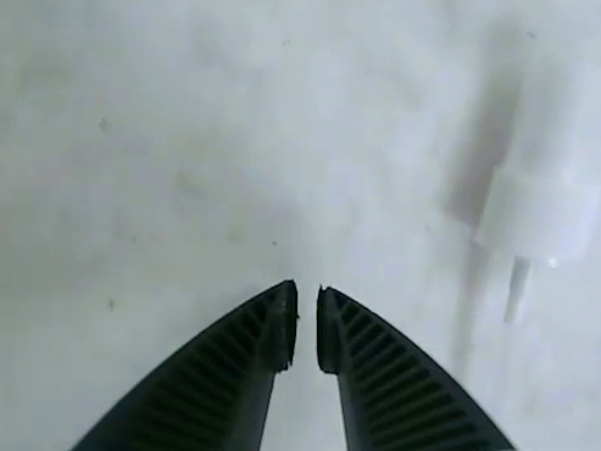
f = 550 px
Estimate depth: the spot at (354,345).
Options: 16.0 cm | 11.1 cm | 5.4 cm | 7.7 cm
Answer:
11.1 cm
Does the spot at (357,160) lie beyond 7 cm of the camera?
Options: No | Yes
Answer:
Yes
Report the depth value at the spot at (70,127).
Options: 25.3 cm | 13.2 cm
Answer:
13.2 cm
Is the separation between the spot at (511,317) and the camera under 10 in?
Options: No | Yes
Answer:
Yes
